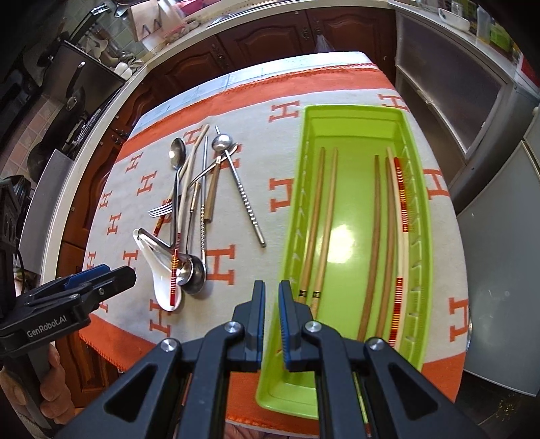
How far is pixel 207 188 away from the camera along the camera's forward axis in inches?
10.35

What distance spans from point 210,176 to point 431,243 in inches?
10.44

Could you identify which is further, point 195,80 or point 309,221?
point 195,80

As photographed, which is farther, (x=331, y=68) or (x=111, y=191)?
(x=111, y=191)

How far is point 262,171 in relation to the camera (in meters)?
0.243

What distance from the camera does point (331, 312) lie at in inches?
6.55

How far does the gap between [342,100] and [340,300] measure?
0.900 ft

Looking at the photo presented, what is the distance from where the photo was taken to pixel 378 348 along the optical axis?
0.061 meters

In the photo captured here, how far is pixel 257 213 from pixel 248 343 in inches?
6.48

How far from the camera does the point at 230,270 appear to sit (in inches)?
8.31

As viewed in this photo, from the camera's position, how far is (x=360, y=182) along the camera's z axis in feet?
0.649

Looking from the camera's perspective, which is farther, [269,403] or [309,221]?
[309,221]

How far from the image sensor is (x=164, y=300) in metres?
0.212

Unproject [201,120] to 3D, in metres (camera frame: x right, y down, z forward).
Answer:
(-0.128, -0.209, 0.330)

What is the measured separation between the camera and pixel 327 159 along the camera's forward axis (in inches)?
8.60

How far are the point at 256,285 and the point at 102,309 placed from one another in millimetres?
349

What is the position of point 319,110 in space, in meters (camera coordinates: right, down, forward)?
(0.056, -0.138, 0.201)
